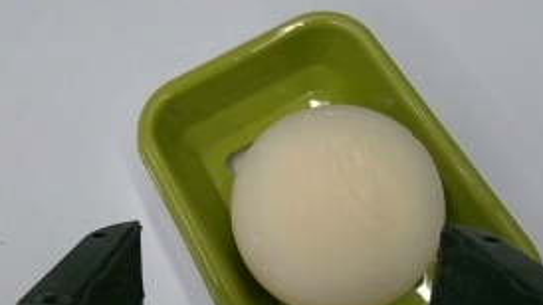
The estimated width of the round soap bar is 6.2 centimeters.
